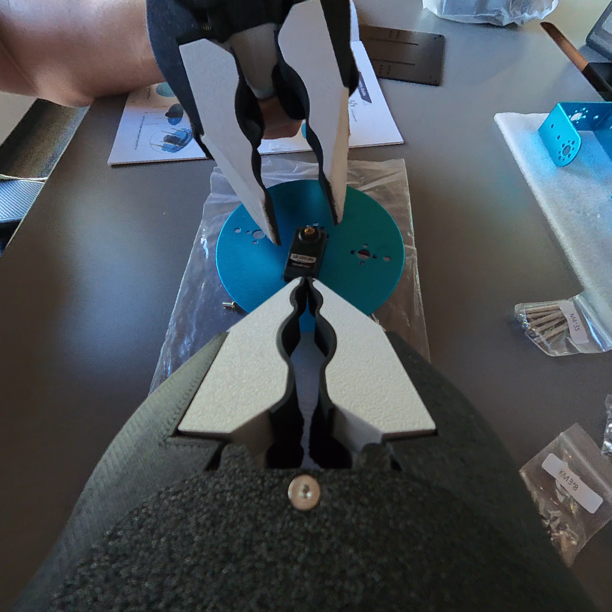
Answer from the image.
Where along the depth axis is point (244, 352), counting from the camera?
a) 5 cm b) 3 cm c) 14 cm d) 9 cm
d
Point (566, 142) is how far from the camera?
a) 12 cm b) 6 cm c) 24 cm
c
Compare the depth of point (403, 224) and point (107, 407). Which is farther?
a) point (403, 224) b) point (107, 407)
a
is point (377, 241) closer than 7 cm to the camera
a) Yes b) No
b
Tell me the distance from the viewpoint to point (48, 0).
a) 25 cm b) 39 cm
a
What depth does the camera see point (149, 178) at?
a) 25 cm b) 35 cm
a
